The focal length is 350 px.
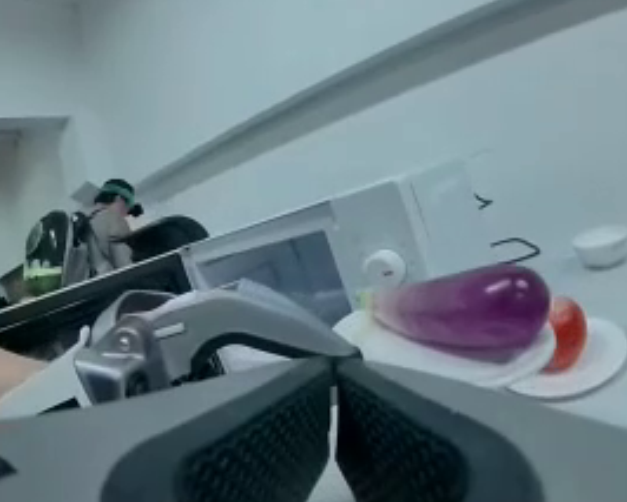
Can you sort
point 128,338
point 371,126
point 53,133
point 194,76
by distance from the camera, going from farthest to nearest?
1. point 53,133
2. point 194,76
3. point 371,126
4. point 128,338

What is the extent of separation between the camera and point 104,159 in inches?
92.88

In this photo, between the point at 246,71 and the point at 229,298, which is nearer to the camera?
the point at 229,298

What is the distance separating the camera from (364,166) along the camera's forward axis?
1546mm

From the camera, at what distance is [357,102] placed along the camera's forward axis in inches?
57.84

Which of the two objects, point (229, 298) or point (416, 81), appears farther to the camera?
point (416, 81)

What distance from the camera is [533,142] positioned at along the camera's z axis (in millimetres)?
1157

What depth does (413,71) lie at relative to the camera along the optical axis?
130.0 cm

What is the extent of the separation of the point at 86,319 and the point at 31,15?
2.897m

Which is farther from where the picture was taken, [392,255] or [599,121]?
[599,121]

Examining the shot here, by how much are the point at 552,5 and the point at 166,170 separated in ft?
7.175

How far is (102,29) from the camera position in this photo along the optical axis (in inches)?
80.95

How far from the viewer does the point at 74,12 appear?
2196 millimetres

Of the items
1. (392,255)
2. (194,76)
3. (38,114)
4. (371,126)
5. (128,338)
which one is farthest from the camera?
(38,114)

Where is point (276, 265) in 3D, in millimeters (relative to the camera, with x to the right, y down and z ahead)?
(-79, 31, 774)

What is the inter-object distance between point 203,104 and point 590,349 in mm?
1900

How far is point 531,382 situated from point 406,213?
0.230 meters

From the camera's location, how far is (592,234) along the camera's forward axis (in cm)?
51.3

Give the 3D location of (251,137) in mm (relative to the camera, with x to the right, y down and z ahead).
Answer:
(-338, -592, 1815)

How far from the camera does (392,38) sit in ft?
3.887

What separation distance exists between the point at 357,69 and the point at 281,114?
18.88 inches

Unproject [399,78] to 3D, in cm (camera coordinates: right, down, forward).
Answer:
(35.6, -71.2, 134.0)

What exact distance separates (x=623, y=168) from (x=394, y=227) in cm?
128.6
